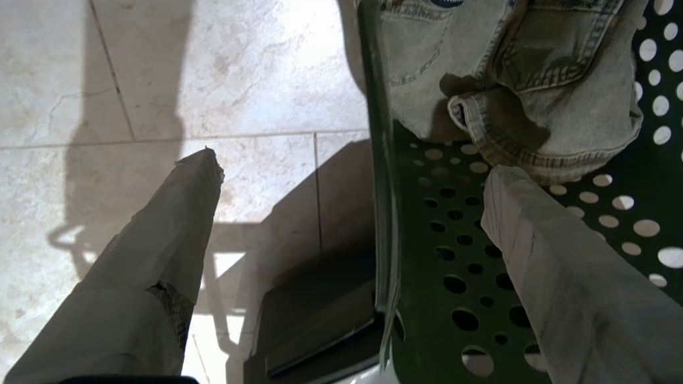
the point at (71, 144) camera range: 48 centimeters
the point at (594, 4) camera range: 32 centimeters
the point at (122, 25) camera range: 42 centimeters
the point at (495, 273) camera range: 31 centimeters
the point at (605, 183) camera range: 38 centimeters
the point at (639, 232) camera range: 34 centimeters
